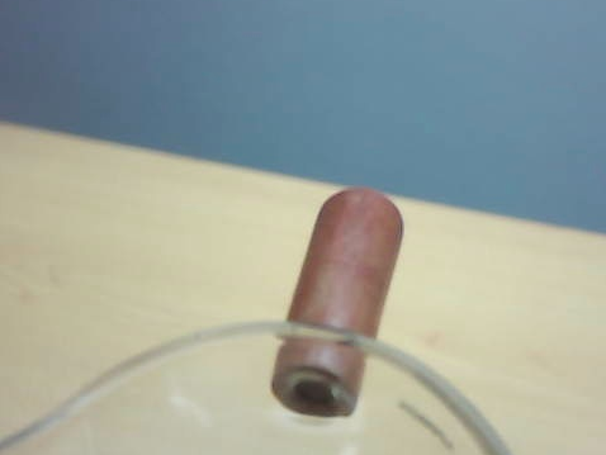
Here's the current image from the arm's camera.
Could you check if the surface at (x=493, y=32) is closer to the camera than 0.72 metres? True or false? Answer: True
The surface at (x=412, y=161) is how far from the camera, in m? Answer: Depth: 0.516 metres.
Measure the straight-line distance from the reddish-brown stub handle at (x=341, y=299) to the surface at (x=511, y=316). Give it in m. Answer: Approximately 0.340 metres.
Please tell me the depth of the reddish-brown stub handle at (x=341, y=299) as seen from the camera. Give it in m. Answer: Around 0.094 metres.
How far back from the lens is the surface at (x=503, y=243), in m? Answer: 0.487 metres, roughly.
